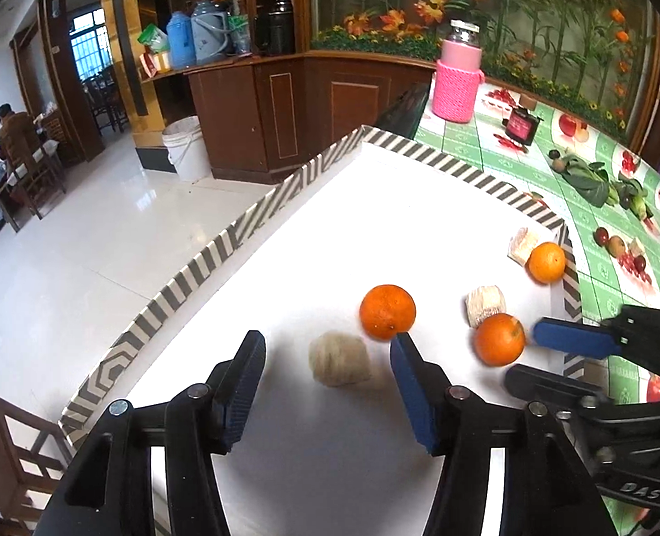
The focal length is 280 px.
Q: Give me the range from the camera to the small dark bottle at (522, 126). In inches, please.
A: 14.2 inches.
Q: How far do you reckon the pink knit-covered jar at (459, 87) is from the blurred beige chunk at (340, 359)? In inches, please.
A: 18.0 inches.
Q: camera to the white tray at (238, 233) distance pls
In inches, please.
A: 6.2 inches.
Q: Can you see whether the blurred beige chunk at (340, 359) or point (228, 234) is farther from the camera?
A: Point (228, 234).
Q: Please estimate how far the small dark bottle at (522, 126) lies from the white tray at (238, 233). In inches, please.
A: 19.6 inches.
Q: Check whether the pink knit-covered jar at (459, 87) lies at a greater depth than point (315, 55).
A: No.
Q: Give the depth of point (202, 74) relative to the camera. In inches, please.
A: 41.7 inches.
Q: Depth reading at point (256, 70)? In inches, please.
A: 40.6 inches.
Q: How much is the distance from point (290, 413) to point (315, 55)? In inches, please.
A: 54.7 inches.
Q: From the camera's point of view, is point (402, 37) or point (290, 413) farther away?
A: Point (402, 37).
